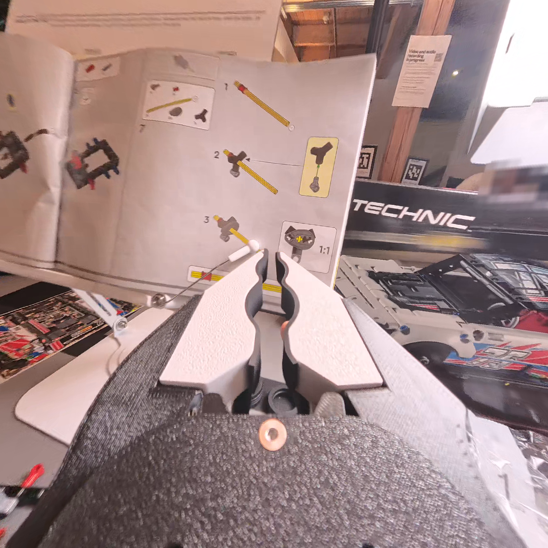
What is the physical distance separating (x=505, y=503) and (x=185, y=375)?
316mm

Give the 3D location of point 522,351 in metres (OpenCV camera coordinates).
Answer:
(0.258, 0.080, 0.239)

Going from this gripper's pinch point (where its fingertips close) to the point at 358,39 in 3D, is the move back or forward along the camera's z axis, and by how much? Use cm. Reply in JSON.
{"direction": "forward", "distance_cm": 409.6}

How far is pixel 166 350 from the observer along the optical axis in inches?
2.84

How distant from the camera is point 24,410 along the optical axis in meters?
0.254

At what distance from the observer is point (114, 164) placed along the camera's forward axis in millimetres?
191

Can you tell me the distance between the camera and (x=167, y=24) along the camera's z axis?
19.6cm

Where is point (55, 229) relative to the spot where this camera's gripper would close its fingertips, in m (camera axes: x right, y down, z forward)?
(-0.202, -0.027, 0.060)

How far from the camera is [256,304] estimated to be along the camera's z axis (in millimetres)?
102

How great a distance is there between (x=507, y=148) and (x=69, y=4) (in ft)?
1.543

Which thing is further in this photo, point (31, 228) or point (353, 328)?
point (31, 228)

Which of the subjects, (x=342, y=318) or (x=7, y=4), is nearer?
(x=342, y=318)

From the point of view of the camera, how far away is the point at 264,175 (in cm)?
18.1

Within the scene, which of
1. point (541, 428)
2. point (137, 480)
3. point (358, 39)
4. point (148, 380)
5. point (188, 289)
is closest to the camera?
point (137, 480)

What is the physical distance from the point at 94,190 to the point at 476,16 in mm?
4851

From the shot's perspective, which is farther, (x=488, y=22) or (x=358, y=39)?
(x=358, y=39)

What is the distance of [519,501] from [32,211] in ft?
1.647

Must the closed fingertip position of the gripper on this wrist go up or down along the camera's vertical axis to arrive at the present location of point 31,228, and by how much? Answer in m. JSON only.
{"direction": "up", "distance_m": 0.027}

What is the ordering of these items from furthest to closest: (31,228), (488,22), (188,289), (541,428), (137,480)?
(488,22)
(541,428)
(31,228)
(188,289)
(137,480)

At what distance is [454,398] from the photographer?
28.9 cm

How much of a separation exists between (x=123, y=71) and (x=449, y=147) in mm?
4917

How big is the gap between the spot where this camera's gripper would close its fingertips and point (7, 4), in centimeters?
551.3

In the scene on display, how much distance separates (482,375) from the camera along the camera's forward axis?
266mm

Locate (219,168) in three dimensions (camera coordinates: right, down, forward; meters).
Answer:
(-0.044, -0.084, 0.183)

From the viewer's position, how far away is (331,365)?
0.068 metres

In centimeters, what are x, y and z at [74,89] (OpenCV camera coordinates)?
(-18.0, -16.6, 20.8)

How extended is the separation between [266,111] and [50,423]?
1.226 ft
